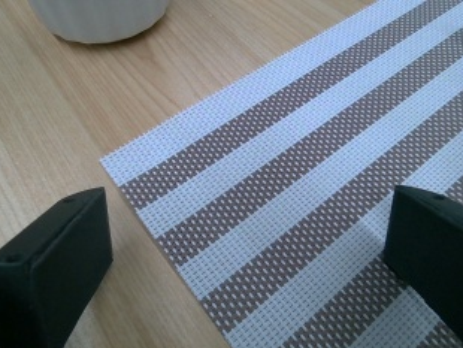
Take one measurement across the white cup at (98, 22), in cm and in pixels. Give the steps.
Physical size ≈ 4.7 cm
Edges: (41, 22), (156, 22)
Size in the image = 156 − 41 = 115 px
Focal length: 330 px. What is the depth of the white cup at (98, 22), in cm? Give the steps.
Distance from the camera = focal length × physical size / size in the image = 330 × 4.7 / 115 = 13.5 cm
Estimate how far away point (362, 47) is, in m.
0.143
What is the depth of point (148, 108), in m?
0.126
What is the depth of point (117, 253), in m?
0.099
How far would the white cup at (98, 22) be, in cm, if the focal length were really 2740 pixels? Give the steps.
Distance from the camera = focal length × physical size / size in the image = 2740 × 4.7 / 115 = 112.0 cm
